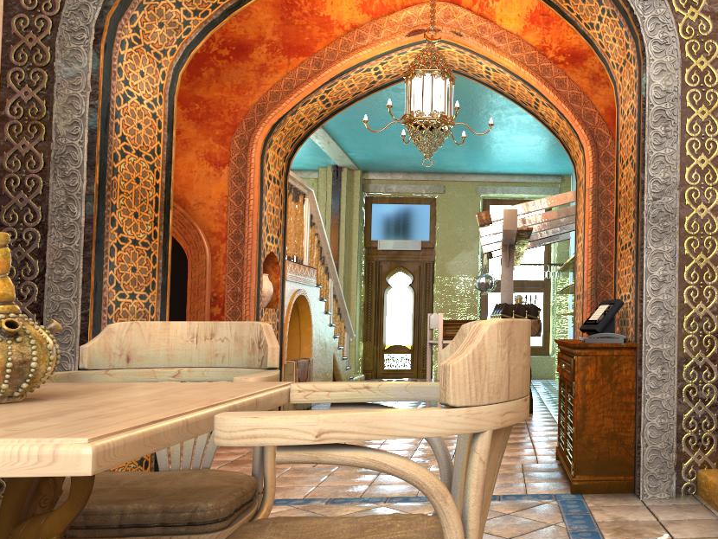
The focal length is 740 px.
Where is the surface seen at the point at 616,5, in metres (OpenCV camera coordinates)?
(1.75, -1.88, 5.04)

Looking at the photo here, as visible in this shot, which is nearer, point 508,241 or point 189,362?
point 189,362

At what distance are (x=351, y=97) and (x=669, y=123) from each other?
5.32 m

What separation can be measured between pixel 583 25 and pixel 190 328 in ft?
14.3

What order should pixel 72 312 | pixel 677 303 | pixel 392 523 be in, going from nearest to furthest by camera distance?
1. pixel 392 523
2. pixel 677 303
3. pixel 72 312

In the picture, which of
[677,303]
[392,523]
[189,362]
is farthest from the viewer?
[677,303]

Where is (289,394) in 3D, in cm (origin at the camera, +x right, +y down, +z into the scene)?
(-17, 33, 203)

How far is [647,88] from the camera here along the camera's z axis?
473cm

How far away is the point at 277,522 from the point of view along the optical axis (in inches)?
74.9

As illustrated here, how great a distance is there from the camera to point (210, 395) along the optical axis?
1741mm

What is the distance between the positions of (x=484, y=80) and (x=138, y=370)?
23.8 feet

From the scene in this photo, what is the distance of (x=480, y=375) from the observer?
137 centimetres

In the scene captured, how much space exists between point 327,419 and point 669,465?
13.0ft

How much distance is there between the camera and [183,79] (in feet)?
29.0

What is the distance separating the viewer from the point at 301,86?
28.0 ft

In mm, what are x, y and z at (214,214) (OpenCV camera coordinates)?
(-1485, -584, 8675)

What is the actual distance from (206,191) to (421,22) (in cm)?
294

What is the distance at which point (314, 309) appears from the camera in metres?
11.1

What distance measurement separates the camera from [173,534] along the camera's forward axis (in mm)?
2190

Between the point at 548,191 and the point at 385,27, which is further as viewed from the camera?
the point at 548,191

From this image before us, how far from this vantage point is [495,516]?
4.36 m

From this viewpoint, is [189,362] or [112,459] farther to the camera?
[189,362]

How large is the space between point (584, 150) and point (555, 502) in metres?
4.65
